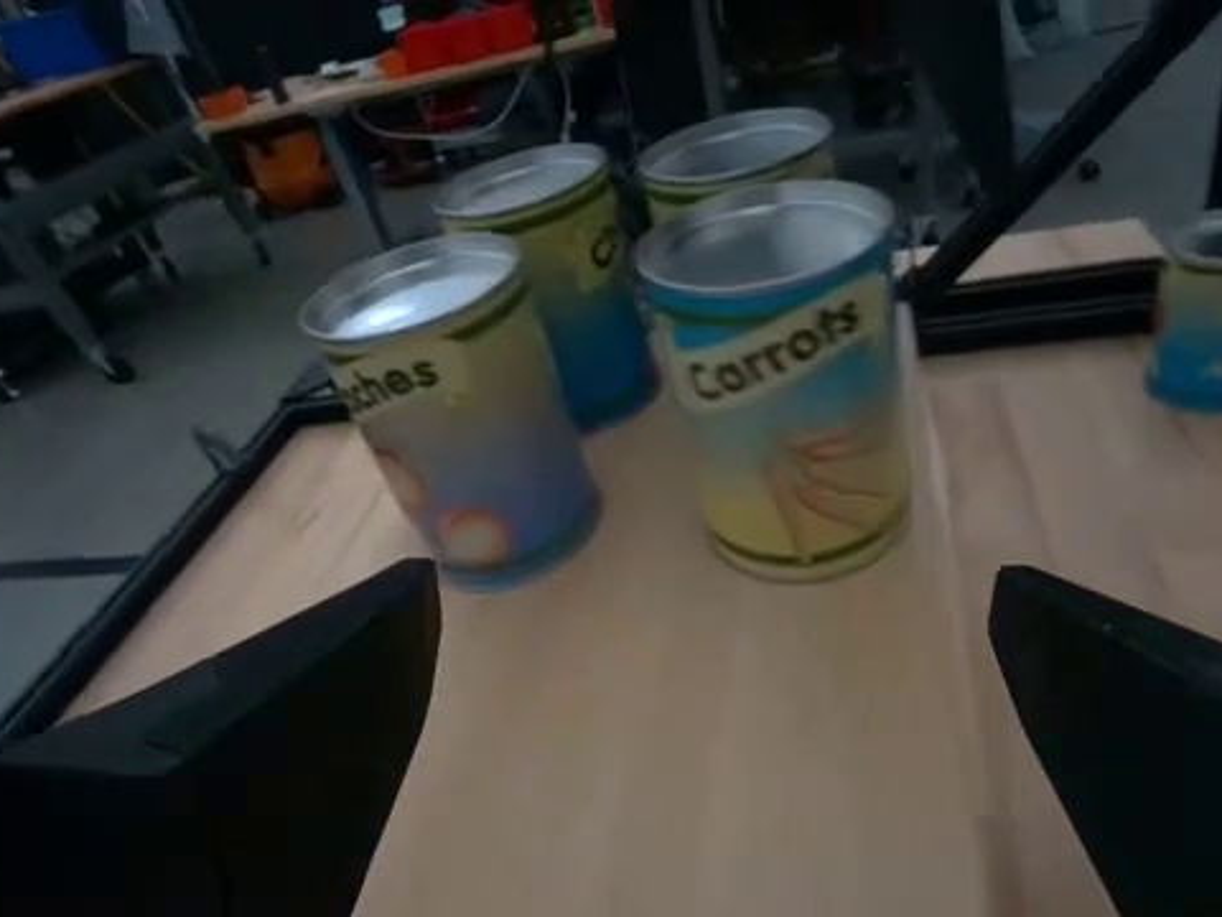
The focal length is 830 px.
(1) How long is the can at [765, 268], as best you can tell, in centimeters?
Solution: 11.7 centimeters
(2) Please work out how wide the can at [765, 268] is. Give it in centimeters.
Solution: 6.2 centimeters
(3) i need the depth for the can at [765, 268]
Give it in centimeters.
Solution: 21.5 centimeters
